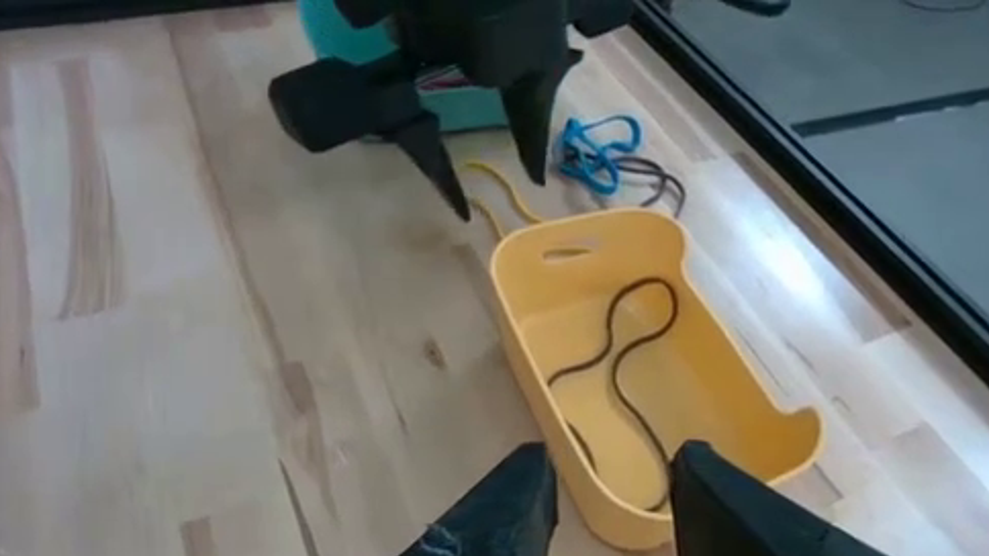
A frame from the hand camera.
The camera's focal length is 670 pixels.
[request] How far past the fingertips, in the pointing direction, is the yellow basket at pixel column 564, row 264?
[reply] approximately 9.3 inches
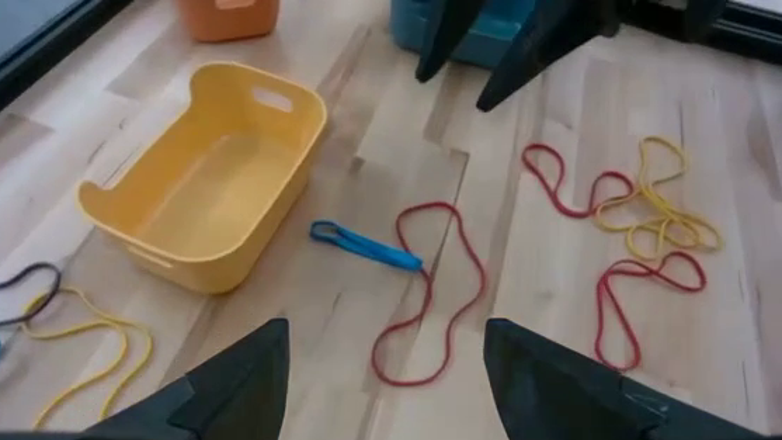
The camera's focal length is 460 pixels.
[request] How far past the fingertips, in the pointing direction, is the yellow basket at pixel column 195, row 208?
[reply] approximately 8.4 inches
